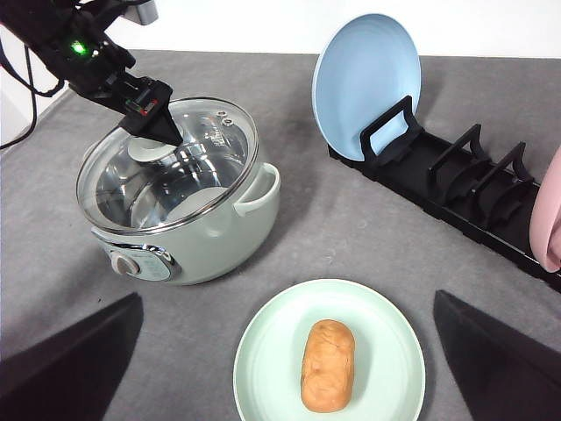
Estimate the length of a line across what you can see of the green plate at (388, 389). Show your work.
Physical size ~ 19.6 cm
Opposite edges: (237, 349), (420, 349)
Size in the image = 420 - 237 = 183 px
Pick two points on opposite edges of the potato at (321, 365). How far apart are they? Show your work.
Physical size ~ 5.0 cm
Opposite edges: (303, 364), (353, 368)
Size in the image = sqrt((353 - 303)**2 + (368 - 364)**2) = 50 px
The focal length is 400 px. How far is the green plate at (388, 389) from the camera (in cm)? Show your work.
Depth = focal length * physical size / size in the image = 400 * 19.6 / 183 = 42.8 cm
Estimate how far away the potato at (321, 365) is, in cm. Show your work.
Depth = focal length * physical size / size in the image = 400 * 5.0 / 50 = 40.0 cm
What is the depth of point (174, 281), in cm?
50.4
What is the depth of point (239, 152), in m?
0.55
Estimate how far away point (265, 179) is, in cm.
48.9
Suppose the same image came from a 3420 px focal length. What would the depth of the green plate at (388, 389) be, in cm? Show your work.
Depth = focal length * physical size / size in the image = 3420 * 19.6 / 183 = 366.3 cm
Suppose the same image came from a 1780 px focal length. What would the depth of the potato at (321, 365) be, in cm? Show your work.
Depth = focal length * physical size / size in the image = 1780 * 5.0 / 50 = 178.0 cm
